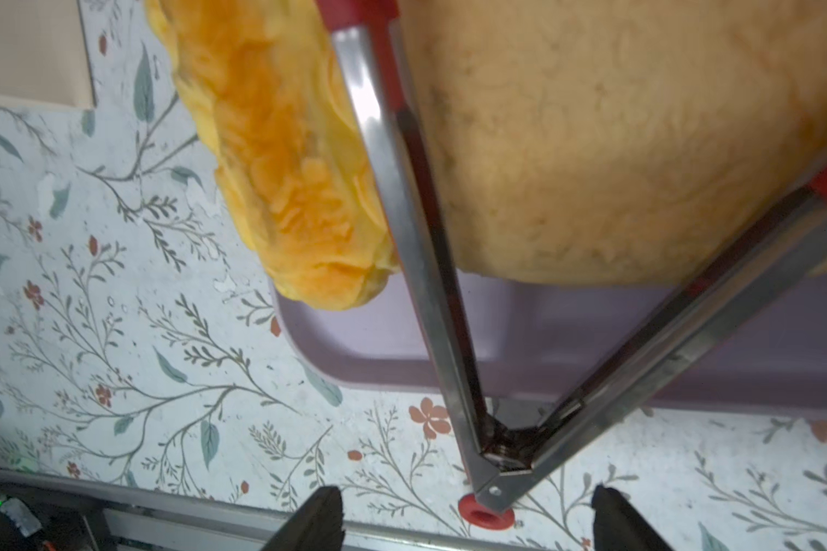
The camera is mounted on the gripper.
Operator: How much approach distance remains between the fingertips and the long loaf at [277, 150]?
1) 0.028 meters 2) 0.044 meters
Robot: 2) 0.044 meters
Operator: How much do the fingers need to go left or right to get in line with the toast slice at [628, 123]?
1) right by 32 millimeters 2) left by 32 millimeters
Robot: 1) right by 32 millimeters
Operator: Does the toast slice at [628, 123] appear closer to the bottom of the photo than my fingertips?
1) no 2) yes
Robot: 1) no
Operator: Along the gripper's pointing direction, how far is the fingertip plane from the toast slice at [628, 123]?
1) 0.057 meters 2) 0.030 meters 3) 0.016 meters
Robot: 3) 0.016 meters
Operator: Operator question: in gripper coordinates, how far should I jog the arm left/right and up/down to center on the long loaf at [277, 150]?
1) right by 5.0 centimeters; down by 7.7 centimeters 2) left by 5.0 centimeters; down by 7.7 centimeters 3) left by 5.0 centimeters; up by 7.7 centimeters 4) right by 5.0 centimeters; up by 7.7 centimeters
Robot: 3) left by 5.0 centimeters; up by 7.7 centimeters
